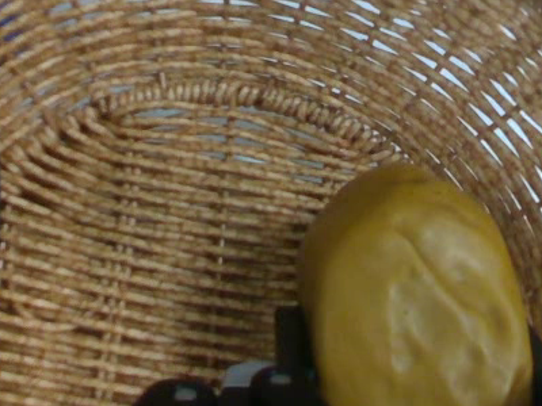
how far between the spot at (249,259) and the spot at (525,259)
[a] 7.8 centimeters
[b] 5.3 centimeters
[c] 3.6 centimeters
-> [a]
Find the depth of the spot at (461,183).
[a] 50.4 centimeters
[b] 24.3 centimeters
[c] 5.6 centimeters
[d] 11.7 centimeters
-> [b]
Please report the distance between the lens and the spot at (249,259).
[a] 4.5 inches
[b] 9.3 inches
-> [b]
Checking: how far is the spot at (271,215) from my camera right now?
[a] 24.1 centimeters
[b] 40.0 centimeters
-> [a]
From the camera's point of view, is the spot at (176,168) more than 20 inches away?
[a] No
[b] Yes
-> [a]
